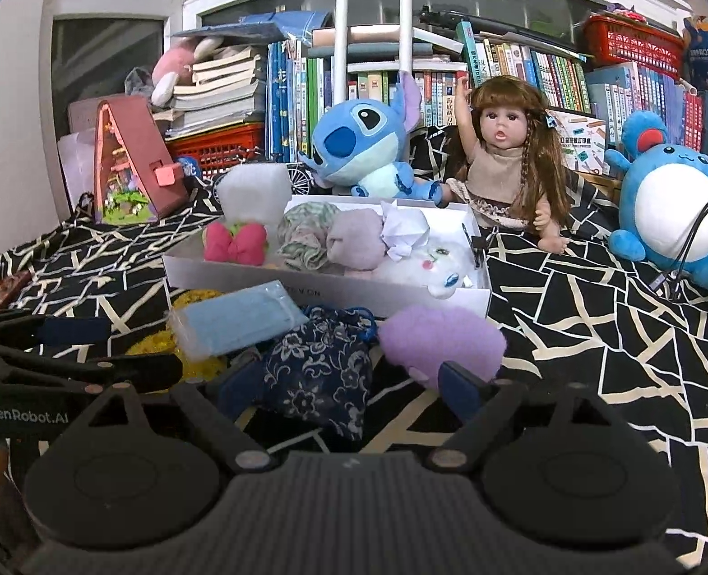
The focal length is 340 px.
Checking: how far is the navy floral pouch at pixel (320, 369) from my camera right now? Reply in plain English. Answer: The navy floral pouch at pixel (320, 369) sits about 17.4 cm away.
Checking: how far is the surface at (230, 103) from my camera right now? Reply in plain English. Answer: The surface at (230, 103) sits about 49.8 cm away.
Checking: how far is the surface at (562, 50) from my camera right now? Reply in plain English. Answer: The surface at (562, 50) sits about 37.9 cm away.
